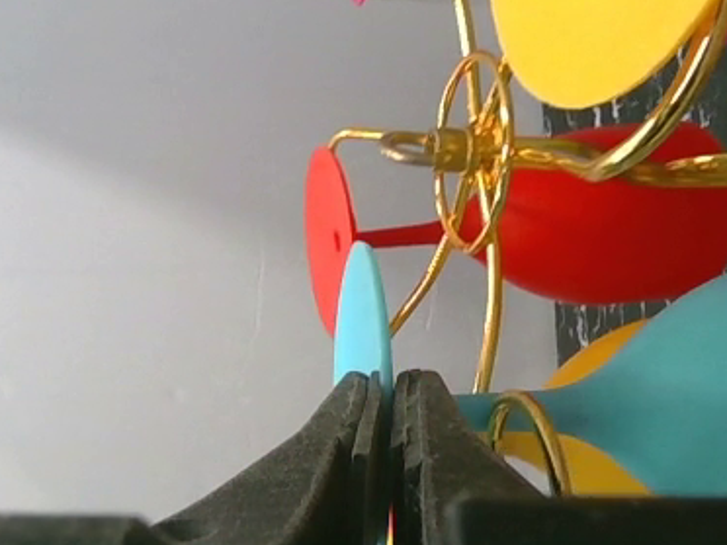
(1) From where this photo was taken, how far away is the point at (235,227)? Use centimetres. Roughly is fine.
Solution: 82 cm.
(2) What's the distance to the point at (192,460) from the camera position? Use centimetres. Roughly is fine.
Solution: 80 cm.
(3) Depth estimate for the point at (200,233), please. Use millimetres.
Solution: 815 mm.
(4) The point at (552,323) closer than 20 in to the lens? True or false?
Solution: False.
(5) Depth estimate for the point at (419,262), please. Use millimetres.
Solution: 864 mm.
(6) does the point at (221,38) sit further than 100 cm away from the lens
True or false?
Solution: False.
